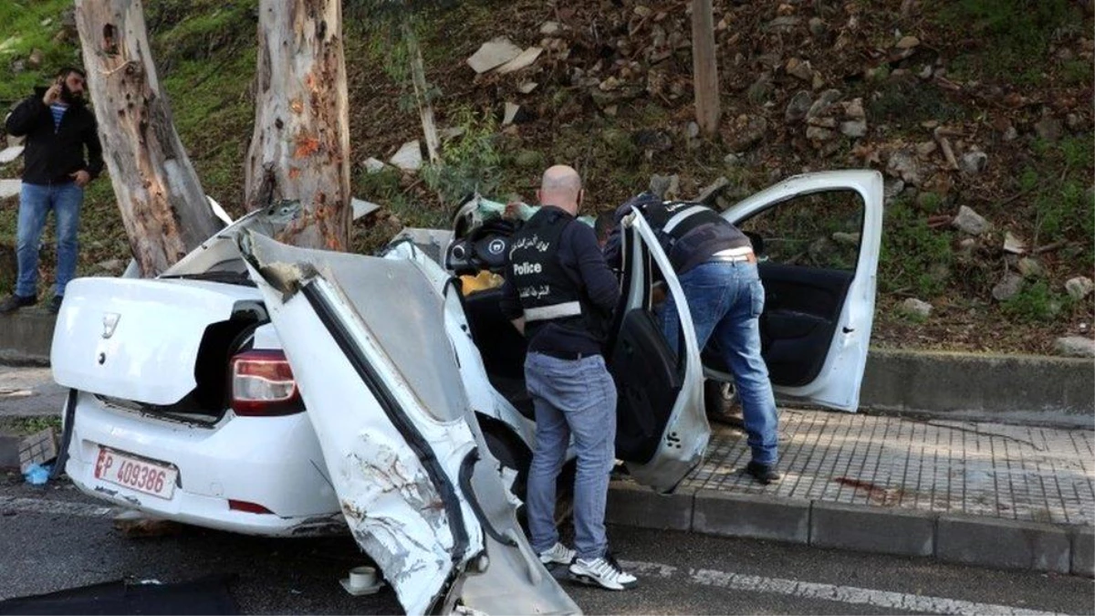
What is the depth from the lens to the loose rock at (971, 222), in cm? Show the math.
Opposite edges: (958, 209), (988, 231)
True size across the view ≈ 27.8 cm
Size in pixels = √((988 − 958)² + (231 − 209)²) = 37 px
Focal length ≈ 1160 px
Depth = focal length × true size / size in pixels = 1160 × 27.8 / 37 = 871.6 cm
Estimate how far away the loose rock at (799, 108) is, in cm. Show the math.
Opposite edges: (806, 90), (790, 122)
True size across the view ≈ 31.8 cm
Size in pixels = √((806 − 790)² + (122 − 90)²) = 36 px
Depth = focal length × true size / size in pixels = 1160 × 31.8 / 36 = 1024.7 cm
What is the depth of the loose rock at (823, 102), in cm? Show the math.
Opposite edges: (805, 118), (838, 90)
True size across the view ≈ 37.7 cm
Size in pixels = √((838 − 805)² + (118 − 90)²) = 43 px
Depth = focal length × true size / size in pixels = 1160 × 37.7 / 43 = 1017.0 cm
